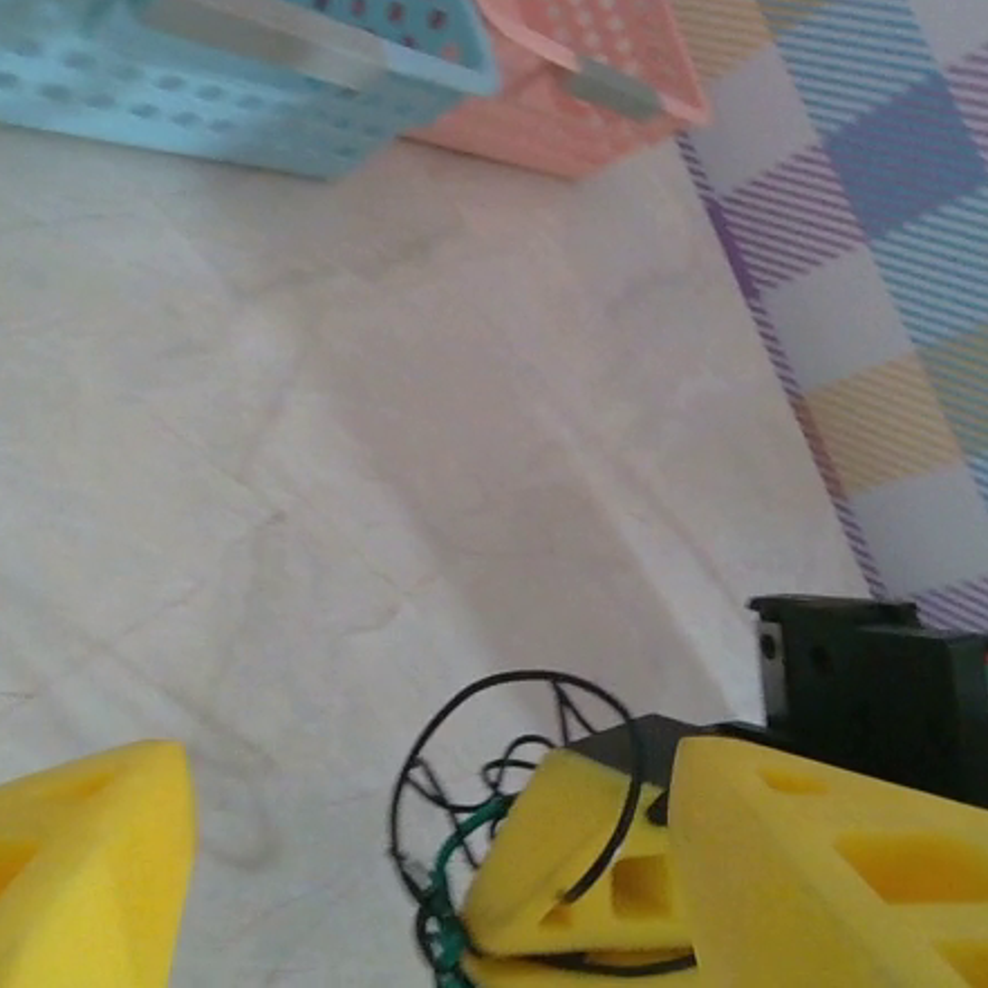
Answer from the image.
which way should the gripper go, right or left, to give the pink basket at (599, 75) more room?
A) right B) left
B)
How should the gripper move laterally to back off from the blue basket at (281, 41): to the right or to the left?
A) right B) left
A)
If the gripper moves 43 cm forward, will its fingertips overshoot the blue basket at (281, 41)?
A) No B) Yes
B)
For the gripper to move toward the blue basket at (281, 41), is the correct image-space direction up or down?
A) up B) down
A)
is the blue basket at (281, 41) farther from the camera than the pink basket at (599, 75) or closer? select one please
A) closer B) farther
A)
